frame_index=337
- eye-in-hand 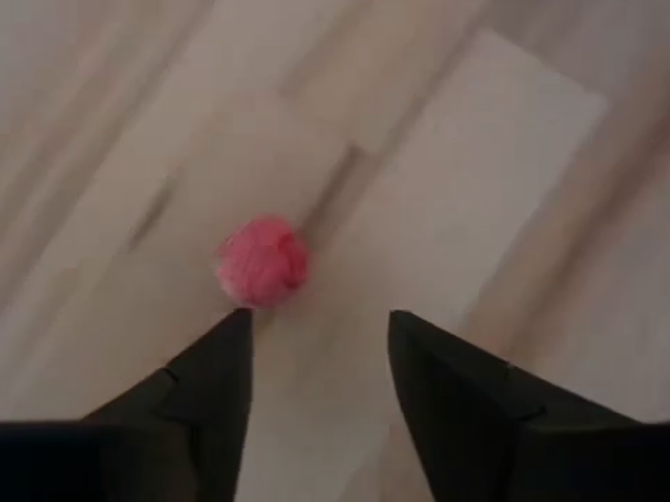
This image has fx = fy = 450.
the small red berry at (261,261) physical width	26 mm
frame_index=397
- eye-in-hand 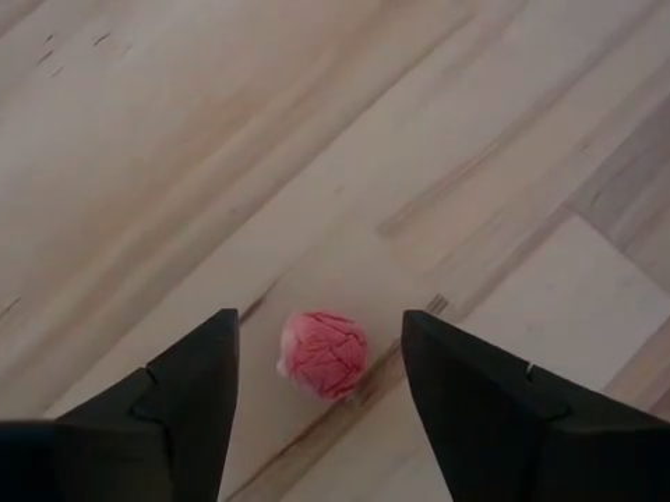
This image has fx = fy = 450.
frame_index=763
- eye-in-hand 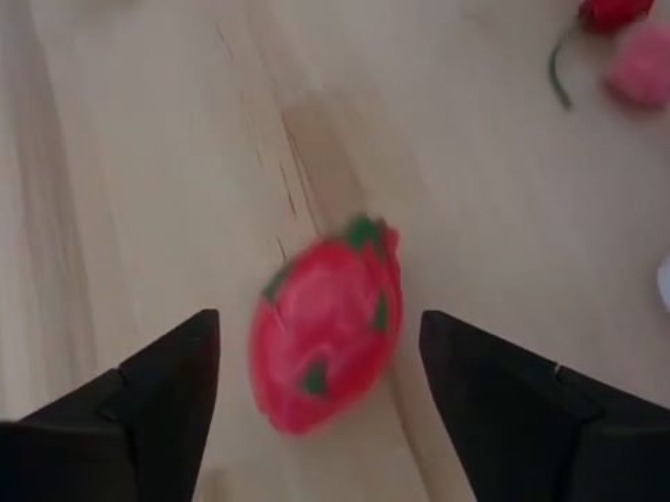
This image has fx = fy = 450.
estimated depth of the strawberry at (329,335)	134 mm
